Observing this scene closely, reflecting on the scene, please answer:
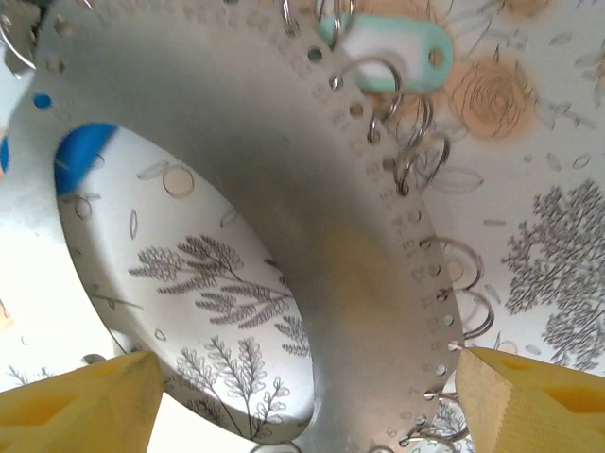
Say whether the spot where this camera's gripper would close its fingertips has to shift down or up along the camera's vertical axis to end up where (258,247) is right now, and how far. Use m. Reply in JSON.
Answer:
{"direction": "up", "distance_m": 0.029}

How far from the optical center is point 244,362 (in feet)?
0.402

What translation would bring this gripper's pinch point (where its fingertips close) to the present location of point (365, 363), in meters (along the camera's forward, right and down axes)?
(0.035, 0.020, 0.013)

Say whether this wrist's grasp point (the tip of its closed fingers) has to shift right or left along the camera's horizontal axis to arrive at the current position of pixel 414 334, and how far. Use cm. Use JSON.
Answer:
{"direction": "right", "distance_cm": 3.7}

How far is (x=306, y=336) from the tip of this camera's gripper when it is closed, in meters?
0.032

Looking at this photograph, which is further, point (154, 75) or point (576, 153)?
point (576, 153)

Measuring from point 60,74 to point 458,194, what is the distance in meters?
0.127

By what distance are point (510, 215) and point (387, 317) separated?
6.0 centimetres

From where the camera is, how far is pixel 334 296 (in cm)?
12.1

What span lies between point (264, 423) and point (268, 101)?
4.19 inches

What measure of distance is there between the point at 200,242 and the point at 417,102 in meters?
0.085

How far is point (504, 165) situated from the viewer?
0.132 m

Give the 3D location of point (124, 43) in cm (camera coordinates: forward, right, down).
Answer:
(10.1, -5.0, -5.0)

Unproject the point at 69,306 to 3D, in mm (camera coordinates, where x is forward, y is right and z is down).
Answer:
(110, -71, 24)

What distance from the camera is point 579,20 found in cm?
13.1

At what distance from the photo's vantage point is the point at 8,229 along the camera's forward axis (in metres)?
0.102

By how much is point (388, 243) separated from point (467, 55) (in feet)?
0.230

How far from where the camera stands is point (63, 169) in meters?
0.103

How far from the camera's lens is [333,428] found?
5.15 inches

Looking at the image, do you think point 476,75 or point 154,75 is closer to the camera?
point 154,75

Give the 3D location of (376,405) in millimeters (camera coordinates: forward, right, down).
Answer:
(132, 26, 65)

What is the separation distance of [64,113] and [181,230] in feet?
0.146

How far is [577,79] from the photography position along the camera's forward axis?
0.134 m

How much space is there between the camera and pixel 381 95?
121 mm

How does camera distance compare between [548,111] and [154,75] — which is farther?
[548,111]
